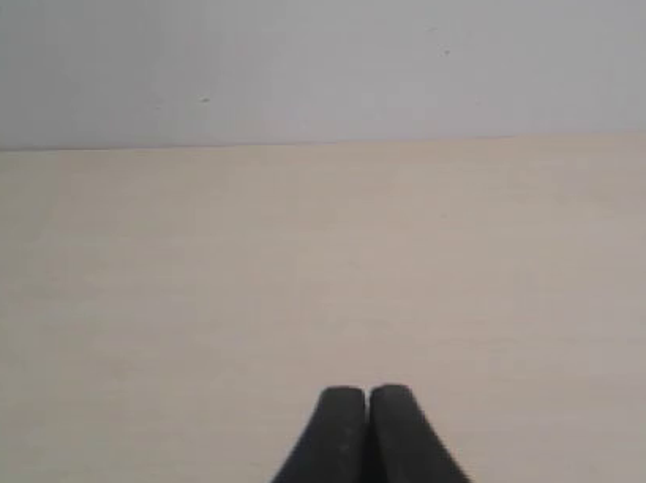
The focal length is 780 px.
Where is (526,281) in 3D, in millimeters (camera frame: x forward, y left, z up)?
(495, -131, -26)

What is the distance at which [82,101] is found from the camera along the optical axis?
0.688 meters

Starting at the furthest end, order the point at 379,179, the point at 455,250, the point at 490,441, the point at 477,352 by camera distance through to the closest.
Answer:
the point at 379,179 > the point at 455,250 > the point at 477,352 > the point at 490,441

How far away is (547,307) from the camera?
0.471 meters

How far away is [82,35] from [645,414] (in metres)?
0.518

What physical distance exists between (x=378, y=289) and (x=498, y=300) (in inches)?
2.97

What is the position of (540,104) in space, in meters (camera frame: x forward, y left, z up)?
(0.687, -0.195, 0.122)

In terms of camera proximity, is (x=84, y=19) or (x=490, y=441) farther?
(x=84, y=19)

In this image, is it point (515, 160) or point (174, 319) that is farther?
point (515, 160)

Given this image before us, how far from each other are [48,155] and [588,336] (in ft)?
1.577

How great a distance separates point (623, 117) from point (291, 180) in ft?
1.014

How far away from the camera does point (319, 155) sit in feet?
2.212

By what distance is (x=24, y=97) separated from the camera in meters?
0.686

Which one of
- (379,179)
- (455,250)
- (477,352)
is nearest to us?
(477,352)

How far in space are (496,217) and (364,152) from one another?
154mm

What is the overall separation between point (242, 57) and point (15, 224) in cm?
22.8

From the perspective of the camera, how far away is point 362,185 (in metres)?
0.622

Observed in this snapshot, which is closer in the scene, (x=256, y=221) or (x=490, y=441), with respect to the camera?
(x=490, y=441)

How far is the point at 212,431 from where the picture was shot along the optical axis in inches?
15.49

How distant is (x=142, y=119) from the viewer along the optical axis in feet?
2.286

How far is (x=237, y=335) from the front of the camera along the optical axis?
45.9cm

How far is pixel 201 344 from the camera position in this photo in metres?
0.453

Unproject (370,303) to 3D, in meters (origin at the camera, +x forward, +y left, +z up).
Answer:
(0.481, -0.029, -0.039)
